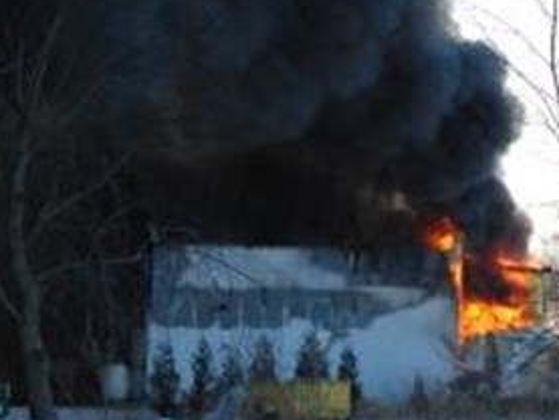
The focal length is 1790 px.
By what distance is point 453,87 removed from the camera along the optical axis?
4973 cm

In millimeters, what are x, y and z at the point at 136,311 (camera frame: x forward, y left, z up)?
(45991, 3680, -2616)

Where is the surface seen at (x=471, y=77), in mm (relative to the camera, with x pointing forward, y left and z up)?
(50345, -5417, 3734)

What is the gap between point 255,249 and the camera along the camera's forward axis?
154ft

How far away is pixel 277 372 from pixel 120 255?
5.21 metres

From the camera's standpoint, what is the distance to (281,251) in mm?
46795

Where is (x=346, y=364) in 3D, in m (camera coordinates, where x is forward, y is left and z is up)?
(46.11, -1.72, -3.97)

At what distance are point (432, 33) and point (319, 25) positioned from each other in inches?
165

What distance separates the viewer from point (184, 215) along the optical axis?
4729 cm

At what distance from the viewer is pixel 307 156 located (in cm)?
4888

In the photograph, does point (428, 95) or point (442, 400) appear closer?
point (442, 400)

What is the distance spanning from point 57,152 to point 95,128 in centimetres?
115

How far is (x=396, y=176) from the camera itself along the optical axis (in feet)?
163

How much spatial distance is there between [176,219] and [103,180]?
4124 millimetres

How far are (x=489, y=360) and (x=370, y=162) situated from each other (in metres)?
8.40

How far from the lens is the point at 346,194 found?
49.6 m

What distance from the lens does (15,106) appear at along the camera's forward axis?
41942 mm

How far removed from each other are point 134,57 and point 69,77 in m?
1.85

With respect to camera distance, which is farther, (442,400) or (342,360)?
(342,360)

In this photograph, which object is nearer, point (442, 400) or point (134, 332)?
point (442, 400)

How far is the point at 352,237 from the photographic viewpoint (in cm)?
4849
